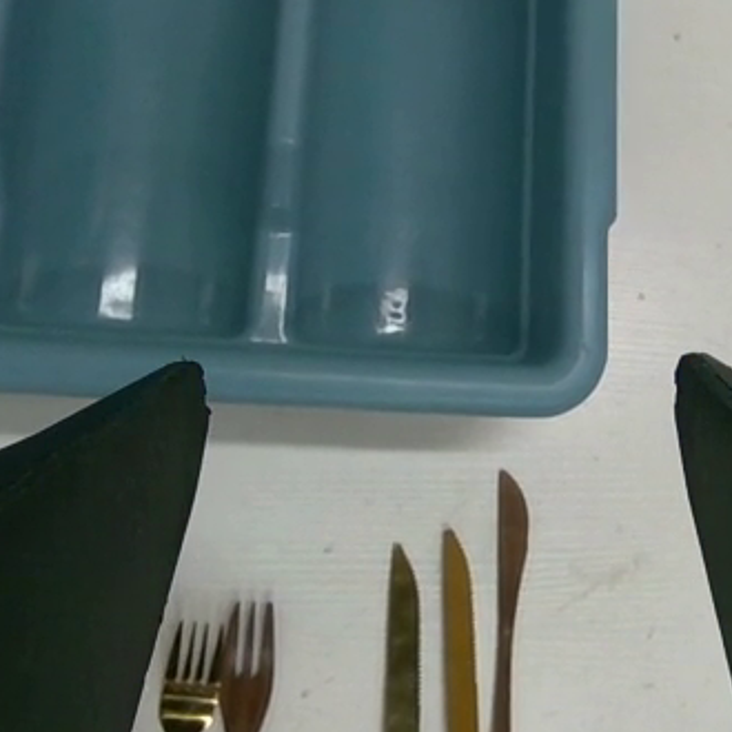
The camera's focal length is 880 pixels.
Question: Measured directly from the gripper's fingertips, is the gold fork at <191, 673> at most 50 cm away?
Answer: yes

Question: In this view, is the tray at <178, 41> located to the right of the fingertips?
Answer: no

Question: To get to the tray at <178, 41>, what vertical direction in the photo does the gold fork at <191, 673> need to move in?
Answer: up

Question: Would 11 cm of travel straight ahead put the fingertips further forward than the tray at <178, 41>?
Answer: no

